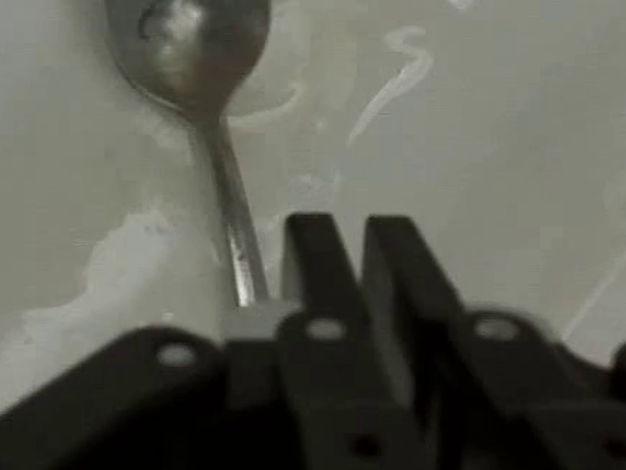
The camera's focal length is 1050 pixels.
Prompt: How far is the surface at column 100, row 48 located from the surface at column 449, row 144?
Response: Roughly 10cm

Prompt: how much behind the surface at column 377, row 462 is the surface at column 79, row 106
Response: Roughly 15cm

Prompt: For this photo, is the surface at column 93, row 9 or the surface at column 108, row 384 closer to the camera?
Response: The surface at column 108, row 384

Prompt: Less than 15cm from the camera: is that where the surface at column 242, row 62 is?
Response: No

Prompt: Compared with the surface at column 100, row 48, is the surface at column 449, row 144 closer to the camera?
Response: No

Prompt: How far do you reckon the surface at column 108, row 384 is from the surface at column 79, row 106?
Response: Roughly 14cm

